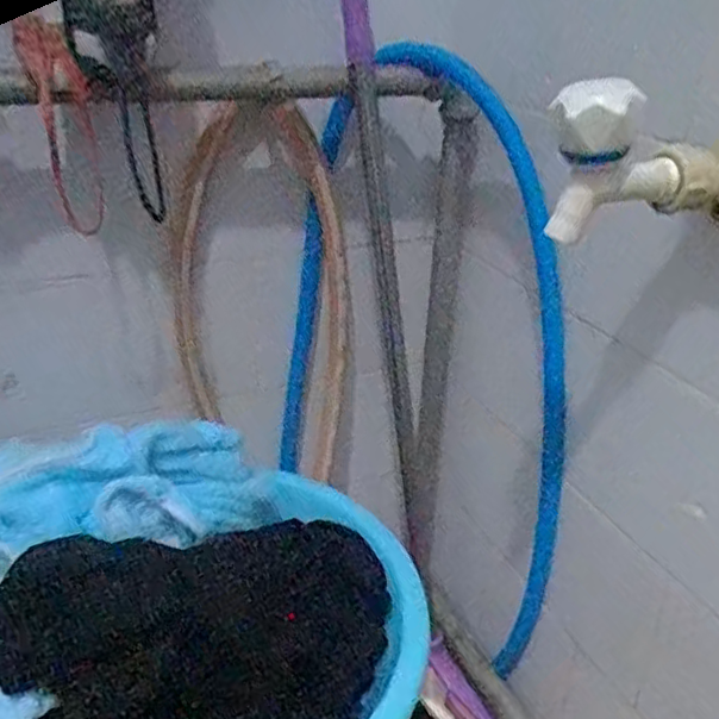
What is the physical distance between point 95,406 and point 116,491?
23.5cm

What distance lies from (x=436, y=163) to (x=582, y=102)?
320 millimetres

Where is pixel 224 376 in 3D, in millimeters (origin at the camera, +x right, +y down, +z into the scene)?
(-145, 18, 774)

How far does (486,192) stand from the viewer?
2.261 ft

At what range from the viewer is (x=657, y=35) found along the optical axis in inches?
26.95

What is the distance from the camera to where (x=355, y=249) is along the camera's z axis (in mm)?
696

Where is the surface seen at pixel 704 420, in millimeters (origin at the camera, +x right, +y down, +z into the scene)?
(237, 42, 497)

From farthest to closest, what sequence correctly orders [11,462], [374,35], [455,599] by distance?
[455,599] > [374,35] > [11,462]

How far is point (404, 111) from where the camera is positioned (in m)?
0.629

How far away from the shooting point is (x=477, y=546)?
0.780m

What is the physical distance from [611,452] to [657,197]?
0.841ft

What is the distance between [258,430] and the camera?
32.40 inches

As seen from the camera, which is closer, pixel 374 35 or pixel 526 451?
pixel 374 35

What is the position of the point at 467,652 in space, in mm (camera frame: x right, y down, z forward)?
(118, 320, 789)

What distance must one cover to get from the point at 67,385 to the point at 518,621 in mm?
506

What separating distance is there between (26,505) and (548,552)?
458mm

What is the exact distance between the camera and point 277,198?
701 mm

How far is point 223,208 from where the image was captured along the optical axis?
2.242 feet

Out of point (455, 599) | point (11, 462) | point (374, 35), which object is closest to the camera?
point (11, 462)

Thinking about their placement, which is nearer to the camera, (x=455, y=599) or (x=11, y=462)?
(x=11, y=462)

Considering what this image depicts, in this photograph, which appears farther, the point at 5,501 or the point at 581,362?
the point at 581,362

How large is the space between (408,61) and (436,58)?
1.04 inches

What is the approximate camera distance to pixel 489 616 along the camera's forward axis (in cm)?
77.4
